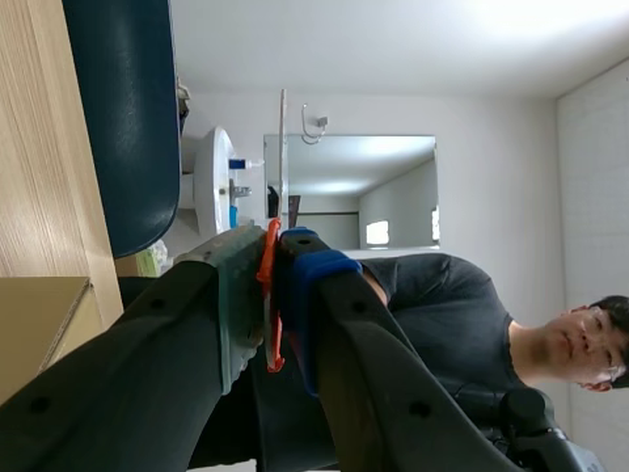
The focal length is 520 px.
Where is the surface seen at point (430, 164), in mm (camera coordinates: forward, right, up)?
(3026, 686, 423)

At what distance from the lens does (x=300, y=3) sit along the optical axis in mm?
1957

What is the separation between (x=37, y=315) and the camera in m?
0.184

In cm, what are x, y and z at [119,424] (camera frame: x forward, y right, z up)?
(6.7, -2.5, -2.4)

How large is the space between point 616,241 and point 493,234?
639 millimetres

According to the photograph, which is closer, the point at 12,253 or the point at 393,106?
the point at 12,253

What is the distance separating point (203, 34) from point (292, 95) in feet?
2.578

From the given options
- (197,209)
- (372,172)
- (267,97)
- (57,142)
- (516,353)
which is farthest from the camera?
(372,172)

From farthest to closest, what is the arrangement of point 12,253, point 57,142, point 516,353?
point 516,353 > point 57,142 > point 12,253

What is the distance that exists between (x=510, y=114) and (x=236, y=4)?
178.6 cm

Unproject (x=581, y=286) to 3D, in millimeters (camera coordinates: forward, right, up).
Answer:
(2838, 1496, -283)

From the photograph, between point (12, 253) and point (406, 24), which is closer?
point (12, 253)

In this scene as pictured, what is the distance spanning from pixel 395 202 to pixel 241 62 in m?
1.500

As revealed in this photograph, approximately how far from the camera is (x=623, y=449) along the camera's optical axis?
2.569 metres

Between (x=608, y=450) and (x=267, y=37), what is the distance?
2712 millimetres

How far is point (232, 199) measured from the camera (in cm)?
284.2

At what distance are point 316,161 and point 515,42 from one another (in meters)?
1.357

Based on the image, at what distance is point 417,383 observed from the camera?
70 mm

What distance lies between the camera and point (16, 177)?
1.177ft

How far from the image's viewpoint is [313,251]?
110mm

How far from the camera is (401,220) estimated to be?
11.178 ft

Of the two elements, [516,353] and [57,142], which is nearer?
[57,142]

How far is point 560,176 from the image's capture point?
9.808 feet
